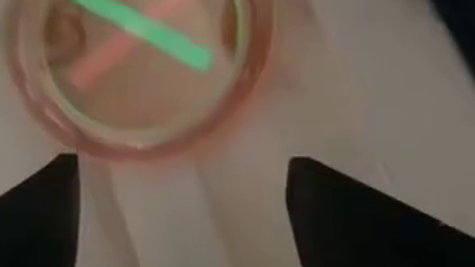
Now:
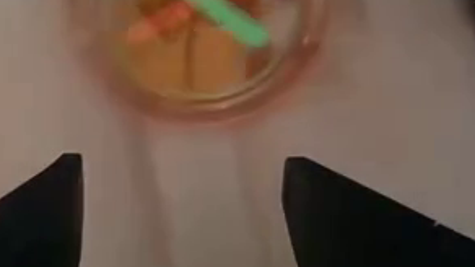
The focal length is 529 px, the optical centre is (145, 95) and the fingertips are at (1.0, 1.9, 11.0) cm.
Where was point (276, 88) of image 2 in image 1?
[230, 106]
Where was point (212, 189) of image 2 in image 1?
[182, 227]
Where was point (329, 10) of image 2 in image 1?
[272, 16]
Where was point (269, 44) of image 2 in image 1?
[215, 62]
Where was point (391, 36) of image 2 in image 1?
[342, 31]
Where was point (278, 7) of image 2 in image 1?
[219, 22]
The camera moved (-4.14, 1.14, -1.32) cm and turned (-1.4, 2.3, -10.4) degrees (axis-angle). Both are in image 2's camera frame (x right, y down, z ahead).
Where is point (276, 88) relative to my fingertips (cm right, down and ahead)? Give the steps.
Same point in image 1: (230, 106)
Lens distortion: small
With the camera's turn undone = (230, 106) rotated by (1.4, -2.3, 10.4) degrees = (206, 106)
Disparity in x = 206 - 276 = -70 px
Pixels from centre = 206 - 145 = 61 px
Depth = (focal length * move right - pixels from centre * move ahead) / disparity = (529 * (-4.14) - 61 * (-1.32)) / (-70) = (-2190.06 - (-80.52)) / (-70) = -2109.54 / (-70) = 30.1 cm
Right of the camera = (x - centre x) * depth / focal length = (276 - 145) * 30.1 / 529 = 7.5 cm
Down from the camera = (y - centre y) * depth / focal length = (88 - 95) * 30.1 / 529 = -0.4 cm
Offset = (right, down, depth) - fingertips = (7.5, -0.4, 30.1) - (1.0, 1.9, 11.0) = (6.5, -2.3, 19.1) cm
Would the fingertips close on that exact spot? no
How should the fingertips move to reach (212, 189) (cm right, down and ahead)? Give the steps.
Same point in image 1: (182, 227)
Lens distortion: small
With the camera's turn undone = (182, 227) rotated by (1.4, -2.3, 10.4) degrees = (138, 216)
Disparity in x = 138 - 212 = -74 px
Pixels from centre = 138 - 145 = -7 px
Depth = (focal length * move right - pixels from centre * move ahead) / disparity = (529 * (-4.14) - (-7) * (-1.32)) / (-74) = (-2190.06 - 9.24) / (-74) = -2199.3 / (-74) = 29.7 cm
Right of the camera = (x - centre x) * depth / focal length = (212 - 145) * 29.7 / 529 = 3.8 cm
Down from the camera = (y - centre y) * depth / focal length = (189 - 95) * 29.7 / 529 = 5.3 cm
Offset = (right, down, depth) - fingertips = (3.8, 5.3, 29.7) - (1.0, 1.9, 11.0) = (2.8, 3.4, 18.7) cm
Would the fingertips close on that exact spot? no
